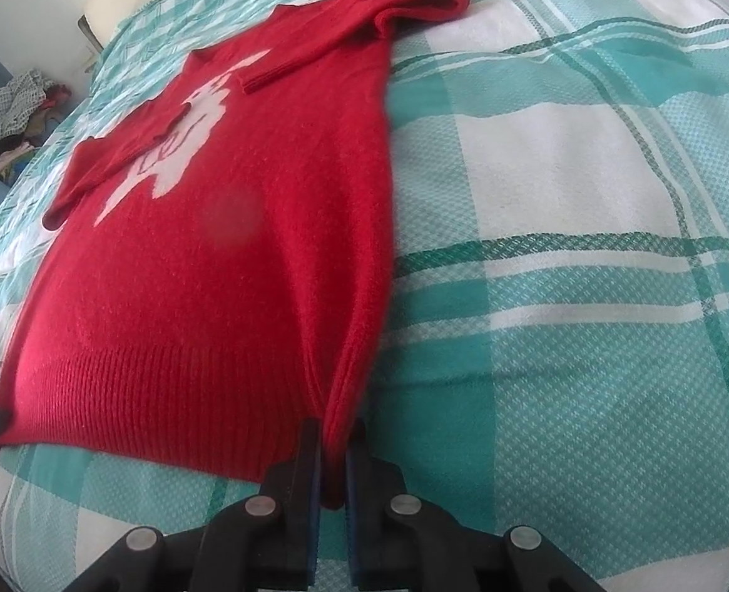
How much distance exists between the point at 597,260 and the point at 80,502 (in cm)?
22.1

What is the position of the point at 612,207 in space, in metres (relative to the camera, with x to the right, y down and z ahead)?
(0.081, -0.030, 0.104)

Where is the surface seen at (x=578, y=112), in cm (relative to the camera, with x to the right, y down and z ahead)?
(9.2, -8.0, 13.2)

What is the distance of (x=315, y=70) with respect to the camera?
231mm

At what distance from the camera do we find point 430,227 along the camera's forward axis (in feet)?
0.401

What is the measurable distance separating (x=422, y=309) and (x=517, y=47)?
0.191 m

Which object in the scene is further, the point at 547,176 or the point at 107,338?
the point at 107,338

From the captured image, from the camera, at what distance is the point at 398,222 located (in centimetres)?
12.7

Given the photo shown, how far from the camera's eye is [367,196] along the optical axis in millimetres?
133

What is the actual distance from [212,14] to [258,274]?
1.287 metres

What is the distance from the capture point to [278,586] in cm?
5.7

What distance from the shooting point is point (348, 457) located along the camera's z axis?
0.297 feet

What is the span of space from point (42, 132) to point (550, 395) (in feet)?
8.595

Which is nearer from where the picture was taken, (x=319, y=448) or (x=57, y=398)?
(x=319, y=448)

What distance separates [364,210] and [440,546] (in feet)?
0.344

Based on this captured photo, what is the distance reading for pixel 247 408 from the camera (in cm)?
11.6

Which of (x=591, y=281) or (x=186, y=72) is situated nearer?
(x=591, y=281)

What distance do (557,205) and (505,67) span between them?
11.3 centimetres

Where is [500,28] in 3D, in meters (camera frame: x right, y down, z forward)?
(0.094, -0.180, 0.200)

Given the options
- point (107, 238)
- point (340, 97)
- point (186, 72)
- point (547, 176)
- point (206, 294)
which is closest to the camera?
point (547, 176)

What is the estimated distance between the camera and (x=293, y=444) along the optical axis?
0.108 m

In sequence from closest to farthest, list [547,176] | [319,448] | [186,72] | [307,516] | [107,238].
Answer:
1. [307,516]
2. [319,448]
3. [547,176]
4. [107,238]
5. [186,72]

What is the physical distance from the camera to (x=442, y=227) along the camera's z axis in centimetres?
12.1
